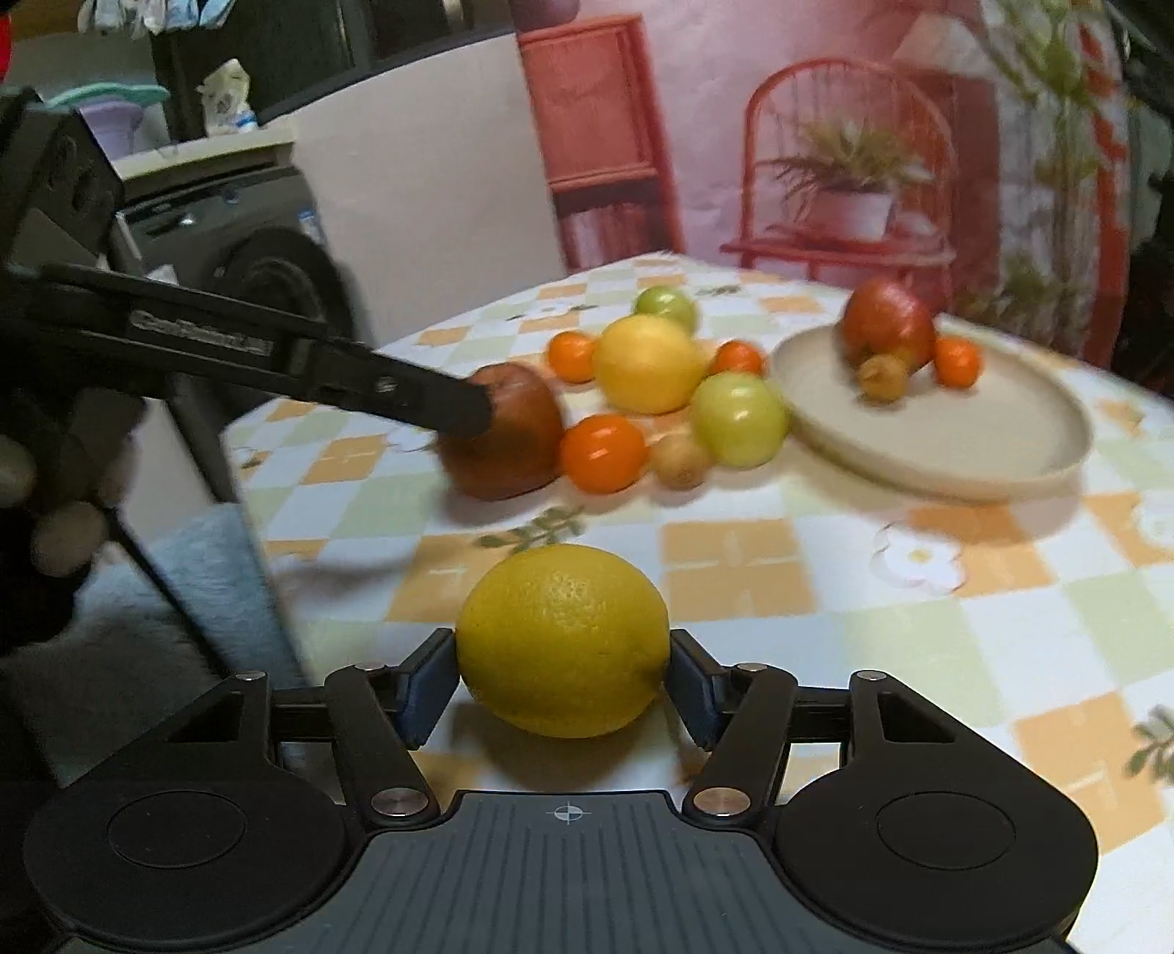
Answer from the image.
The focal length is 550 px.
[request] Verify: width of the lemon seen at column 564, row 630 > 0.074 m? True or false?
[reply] false
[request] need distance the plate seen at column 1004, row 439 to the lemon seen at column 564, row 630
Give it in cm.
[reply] 27.1
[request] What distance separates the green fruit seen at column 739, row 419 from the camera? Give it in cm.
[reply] 23.2
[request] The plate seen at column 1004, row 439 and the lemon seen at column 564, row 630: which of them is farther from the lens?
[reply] plate
